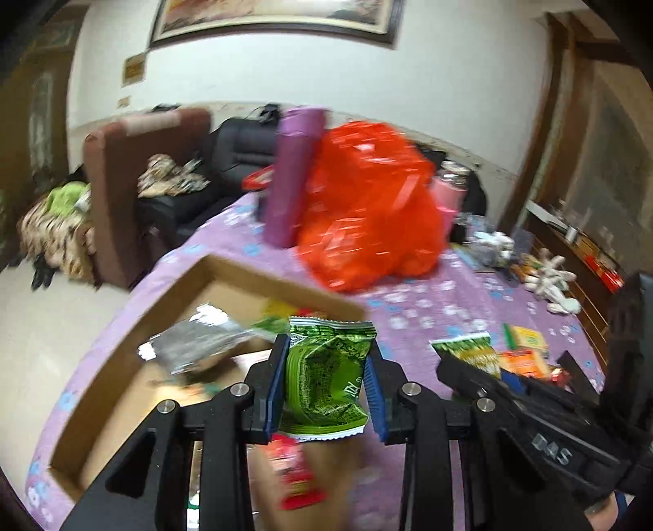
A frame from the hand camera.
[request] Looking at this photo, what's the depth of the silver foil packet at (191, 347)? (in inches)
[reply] Depth: 7.3 inches.
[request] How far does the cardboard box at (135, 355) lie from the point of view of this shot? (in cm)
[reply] 17.6 centimeters or so.
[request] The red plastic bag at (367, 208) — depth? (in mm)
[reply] 323 millimeters.
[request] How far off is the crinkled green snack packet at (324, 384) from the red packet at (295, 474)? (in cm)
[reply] About 11.2 centimeters.
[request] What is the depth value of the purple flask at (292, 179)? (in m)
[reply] 0.348 meters.
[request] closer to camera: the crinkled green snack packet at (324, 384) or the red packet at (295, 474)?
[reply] The crinkled green snack packet.
